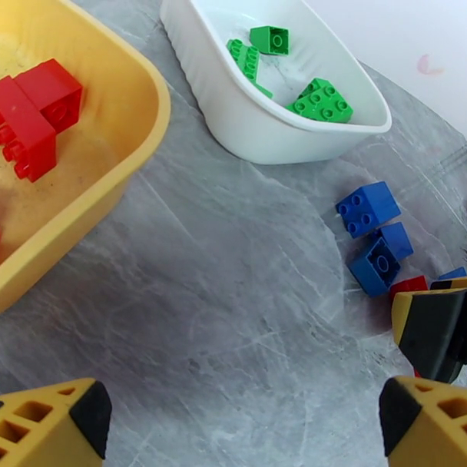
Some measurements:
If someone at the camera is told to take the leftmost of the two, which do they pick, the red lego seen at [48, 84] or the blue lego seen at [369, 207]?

The red lego.

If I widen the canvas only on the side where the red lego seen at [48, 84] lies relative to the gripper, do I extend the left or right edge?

Left.

